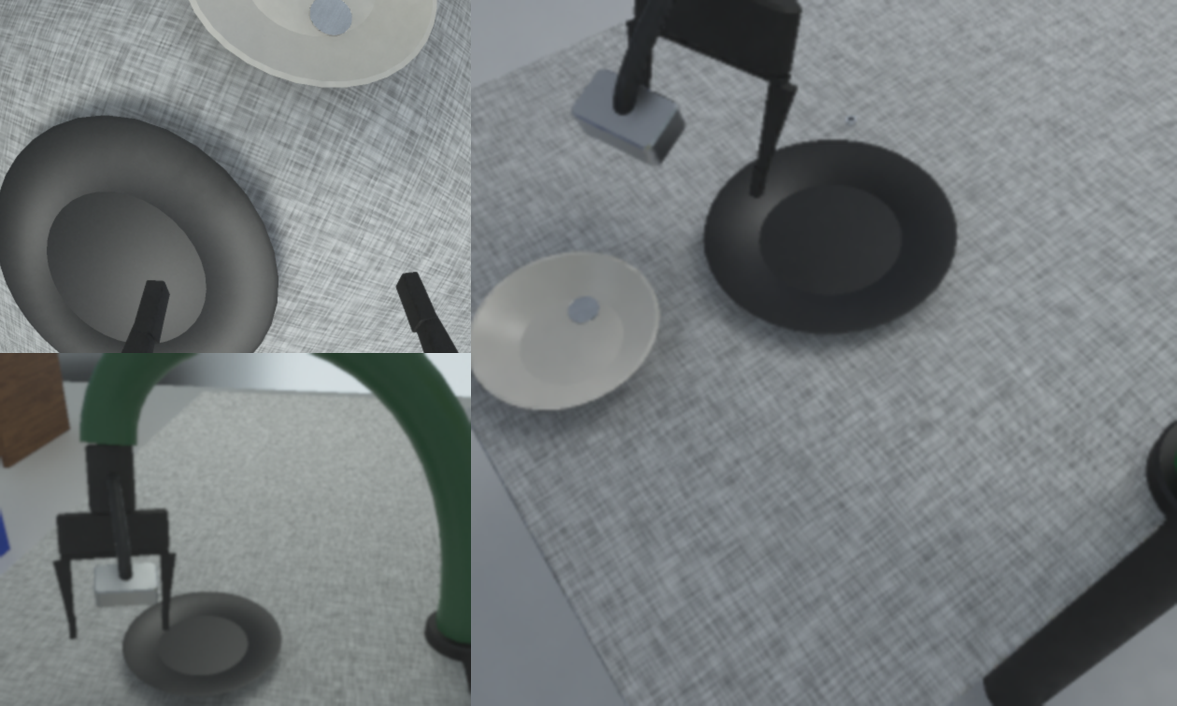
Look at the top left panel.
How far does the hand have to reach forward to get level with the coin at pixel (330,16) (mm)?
97 mm

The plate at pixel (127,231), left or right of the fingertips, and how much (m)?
left by 0.090 m

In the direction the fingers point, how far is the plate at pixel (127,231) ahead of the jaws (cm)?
5.0 cm

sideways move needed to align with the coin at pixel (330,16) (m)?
right by 0.029 m

